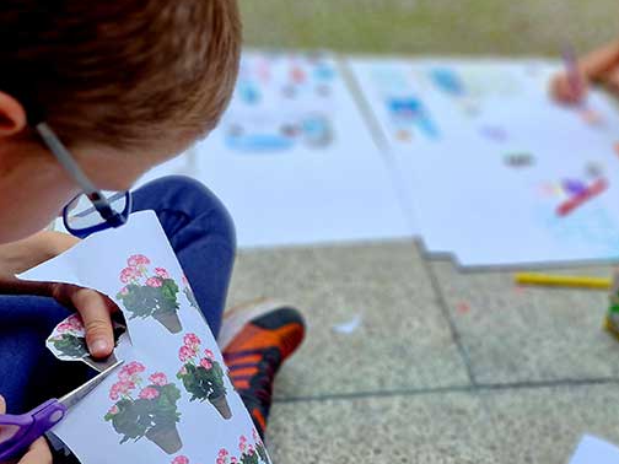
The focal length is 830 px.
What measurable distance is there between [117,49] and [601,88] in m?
1.70

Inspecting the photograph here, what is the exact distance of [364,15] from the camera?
2.29 m

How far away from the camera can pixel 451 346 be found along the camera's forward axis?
116cm

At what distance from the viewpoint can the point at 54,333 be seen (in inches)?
29.7

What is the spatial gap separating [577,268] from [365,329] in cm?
40

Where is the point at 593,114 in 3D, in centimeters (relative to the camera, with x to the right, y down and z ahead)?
(64, -27, 183)

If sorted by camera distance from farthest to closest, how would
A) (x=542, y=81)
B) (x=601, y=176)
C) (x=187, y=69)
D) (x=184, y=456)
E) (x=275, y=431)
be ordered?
(x=542, y=81), (x=601, y=176), (x=275, y=431), (x=184, y=456), (x=187, y=69)

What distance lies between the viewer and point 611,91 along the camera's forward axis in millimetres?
1982

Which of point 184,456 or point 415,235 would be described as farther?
point 415,235

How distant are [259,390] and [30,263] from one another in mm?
301

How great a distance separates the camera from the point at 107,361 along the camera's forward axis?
2.46 ft

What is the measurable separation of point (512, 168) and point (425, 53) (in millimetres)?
618

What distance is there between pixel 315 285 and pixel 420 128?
566 mm

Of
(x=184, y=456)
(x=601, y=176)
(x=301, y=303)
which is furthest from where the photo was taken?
(x=601, y=176)

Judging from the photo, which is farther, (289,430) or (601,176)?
(601,176)

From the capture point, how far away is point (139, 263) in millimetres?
807

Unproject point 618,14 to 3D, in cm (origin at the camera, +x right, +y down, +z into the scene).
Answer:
(96, -68, 250)

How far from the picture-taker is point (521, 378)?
1108mm

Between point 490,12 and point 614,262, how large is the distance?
4.20 feet

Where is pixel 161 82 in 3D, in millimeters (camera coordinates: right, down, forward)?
(-96, -98, 550)

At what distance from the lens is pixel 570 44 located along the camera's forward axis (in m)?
2.27

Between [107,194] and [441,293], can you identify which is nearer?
[107,194]

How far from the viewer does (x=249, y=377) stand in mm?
992
